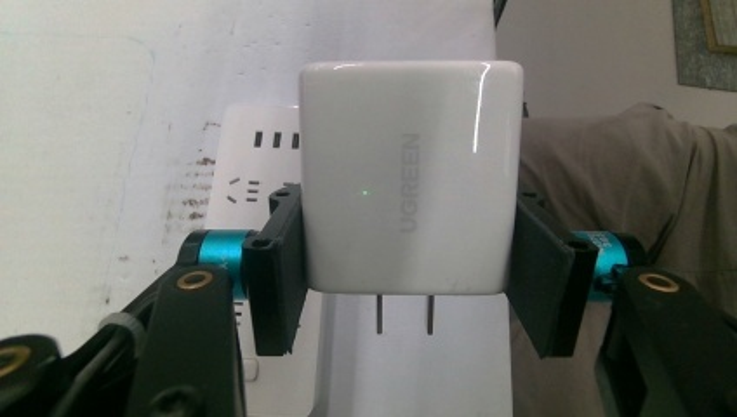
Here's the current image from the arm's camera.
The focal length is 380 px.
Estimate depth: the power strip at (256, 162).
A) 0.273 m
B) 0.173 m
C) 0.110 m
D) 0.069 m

A)

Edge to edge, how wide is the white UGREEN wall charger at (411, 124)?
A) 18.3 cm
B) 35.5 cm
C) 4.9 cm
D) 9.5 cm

C)

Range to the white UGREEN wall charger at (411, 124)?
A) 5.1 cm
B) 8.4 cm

B)

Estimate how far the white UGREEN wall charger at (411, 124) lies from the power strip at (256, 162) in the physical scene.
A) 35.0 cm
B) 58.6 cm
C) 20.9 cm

C)

